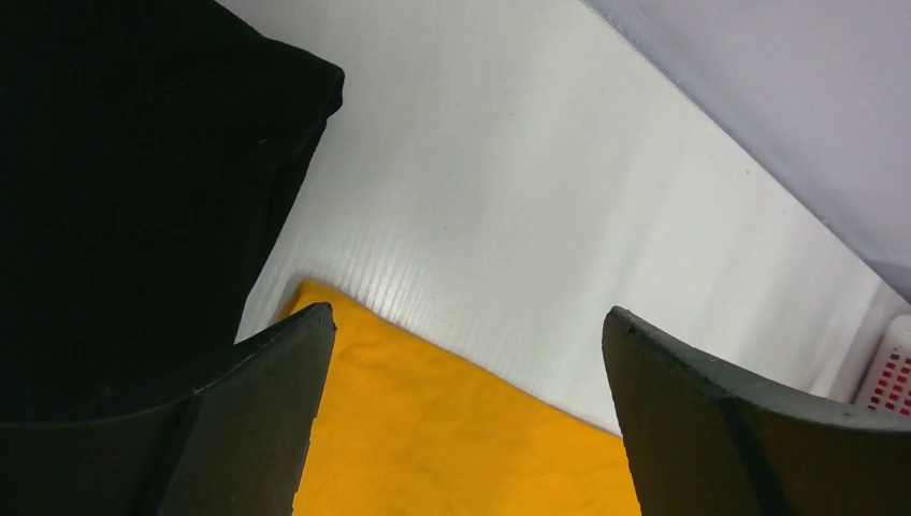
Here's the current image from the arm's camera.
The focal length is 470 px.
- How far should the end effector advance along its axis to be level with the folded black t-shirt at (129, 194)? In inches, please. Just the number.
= 1.0
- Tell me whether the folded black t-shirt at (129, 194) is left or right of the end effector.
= left
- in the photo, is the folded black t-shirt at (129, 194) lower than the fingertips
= no
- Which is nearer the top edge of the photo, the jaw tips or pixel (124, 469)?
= the jaw tips
